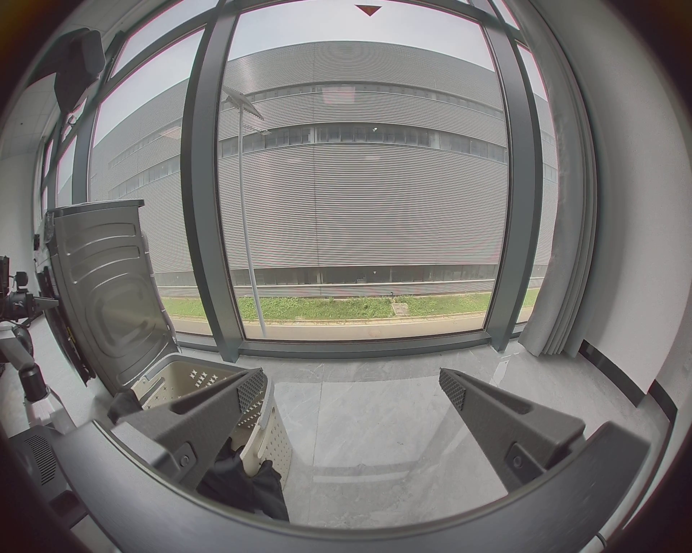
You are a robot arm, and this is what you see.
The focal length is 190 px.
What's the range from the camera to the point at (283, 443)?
About 0.381 m
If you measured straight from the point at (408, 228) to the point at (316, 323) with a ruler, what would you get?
About 0.641 m
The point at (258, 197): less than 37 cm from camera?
No
